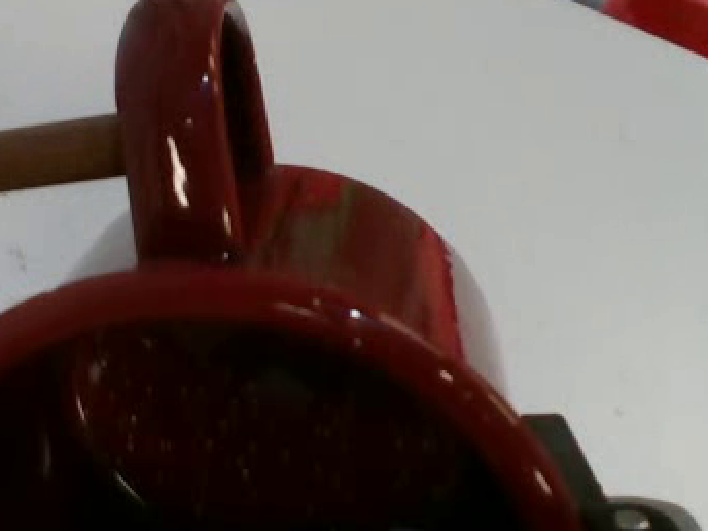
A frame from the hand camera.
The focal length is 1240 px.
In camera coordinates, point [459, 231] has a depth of 56 centimeters.
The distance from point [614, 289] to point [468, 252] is 7 centimeters.
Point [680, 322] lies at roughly 56 centimeters from the camera.
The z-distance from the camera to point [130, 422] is 19 centimeters.
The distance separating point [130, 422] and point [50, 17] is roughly 44 centimeters.
